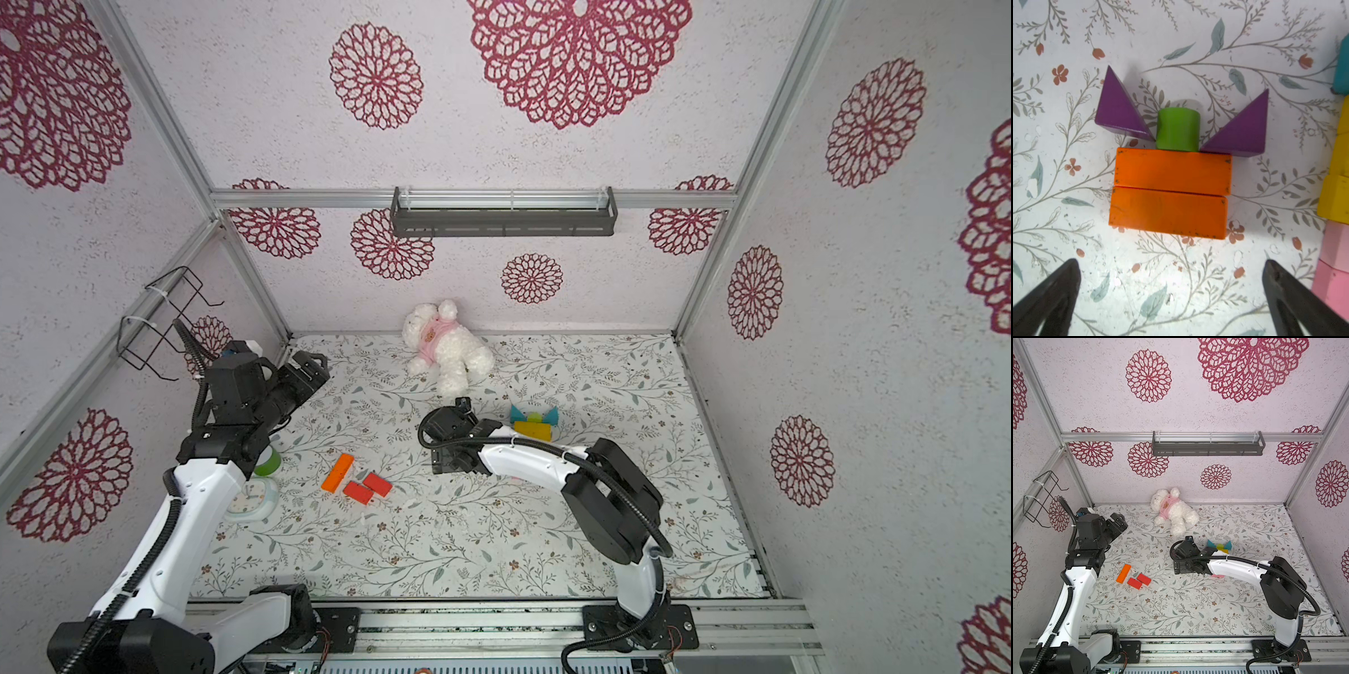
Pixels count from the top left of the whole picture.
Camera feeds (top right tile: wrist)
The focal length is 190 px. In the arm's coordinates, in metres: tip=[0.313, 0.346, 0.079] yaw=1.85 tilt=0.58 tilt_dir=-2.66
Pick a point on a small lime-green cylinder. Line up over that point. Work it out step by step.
Small lime-green cylinder: pixel (1177, 130)
Where the gripper would land: (1182, 238)
Error right in the picture ≈ -0.002 m
Error up in the picture ≈ 0.080 m
Picture right, in the arm's axes = (cos(yaw), sin(yaw)) = (cos(1.85), sin(1.85)) = (-0.276, 0.961)
Picture up, in the arm's axes = (-sin(yaw), cos(yaw)) = (-0.961, -0.276)
Move = error right · picture right + error up · picture up = -0.002 · (-0.276, 0.961) + 0.080 · (-0.961, -0.276) = (-0.076, -0.024) m
New position = tip + move = (0.313, 0.346) + (-0.076, -0.024) = (0.237, 0.322) m
Length of the move = √((-0.076)² + (-0.024)²) = 0.080 m
Lined up before moving (within 0.02 m)? 0.080 ≥ 0.02, so no
